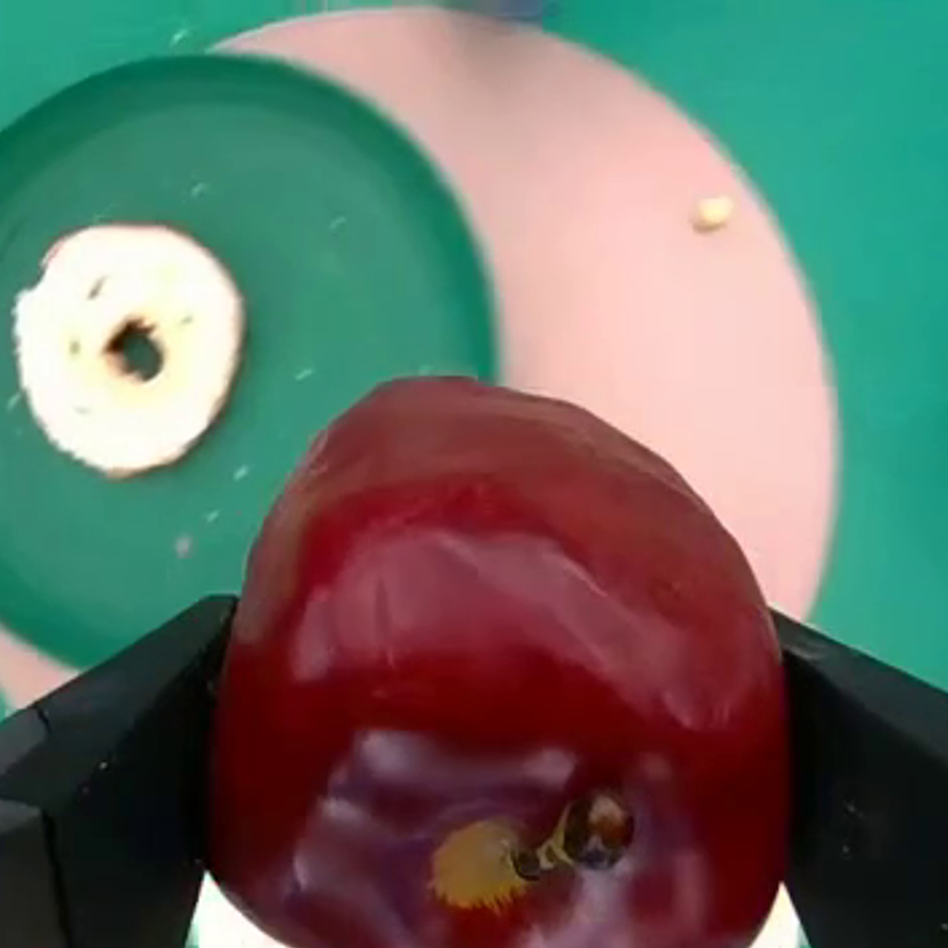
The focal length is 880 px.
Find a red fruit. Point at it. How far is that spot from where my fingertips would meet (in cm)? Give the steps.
Where the fingertips would meet: at (489, 636), depth ~ 10.9 cm
Red fruit: at (503, 721), depth ~ 7.1 cm
Forward = object depth - fingertip depth = 7.1 - 10.9 = -3.8 cm
Right of the fingertips ~ -0.3 cm
Down from the fingertips ~ 0.0 cm
Distance = sqrt(forward**2 + right**2 + down**2) = sqrt((-3.8)**2 + (-0.3)**2 + 0.0**2) = 3.8 cm
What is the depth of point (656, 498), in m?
0.09
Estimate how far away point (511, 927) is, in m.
0.07
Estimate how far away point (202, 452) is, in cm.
36.7
